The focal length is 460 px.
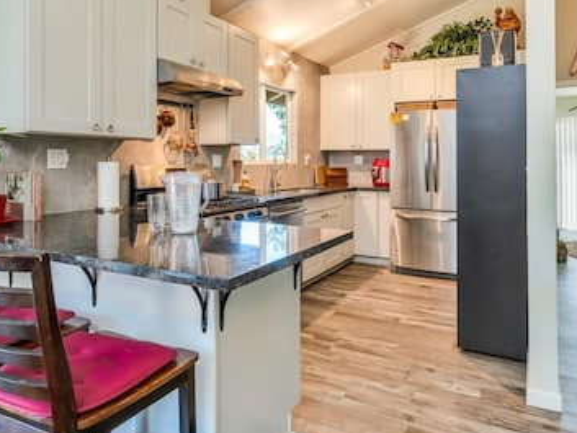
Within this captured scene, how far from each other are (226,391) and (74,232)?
0.91 metres

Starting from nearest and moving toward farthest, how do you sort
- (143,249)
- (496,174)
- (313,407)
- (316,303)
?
(143,249) < (313,407) < (496,174) < (316,303)

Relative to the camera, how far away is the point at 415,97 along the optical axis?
4961mm

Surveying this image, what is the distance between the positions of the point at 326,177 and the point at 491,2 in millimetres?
2675

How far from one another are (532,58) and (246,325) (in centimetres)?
181

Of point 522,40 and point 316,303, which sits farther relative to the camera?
point 522,40

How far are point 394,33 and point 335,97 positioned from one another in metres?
1.02

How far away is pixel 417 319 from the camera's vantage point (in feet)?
11.7

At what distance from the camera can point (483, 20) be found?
493 centimetres

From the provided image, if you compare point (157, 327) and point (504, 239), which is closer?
point (157, 327)

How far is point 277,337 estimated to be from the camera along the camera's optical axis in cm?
188

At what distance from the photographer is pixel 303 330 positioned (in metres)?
3.30

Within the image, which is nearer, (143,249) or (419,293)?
(143,249)

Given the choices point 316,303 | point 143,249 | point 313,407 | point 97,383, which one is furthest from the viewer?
point 316,303

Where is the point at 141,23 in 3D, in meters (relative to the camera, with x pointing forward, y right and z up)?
(2.68, -0.90, 1.17)

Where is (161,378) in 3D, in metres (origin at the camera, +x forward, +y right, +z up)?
(1.29, -0.35, -0.44)

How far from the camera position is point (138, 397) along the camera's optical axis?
1215 millimetres

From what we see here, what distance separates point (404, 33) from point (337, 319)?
3679 millimetres

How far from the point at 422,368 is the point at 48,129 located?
94.7 inches

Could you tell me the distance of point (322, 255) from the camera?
454cm

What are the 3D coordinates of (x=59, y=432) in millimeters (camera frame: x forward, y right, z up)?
(1047, -511, -477)

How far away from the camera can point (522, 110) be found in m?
2.63

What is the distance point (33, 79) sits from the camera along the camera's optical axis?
2134 mm
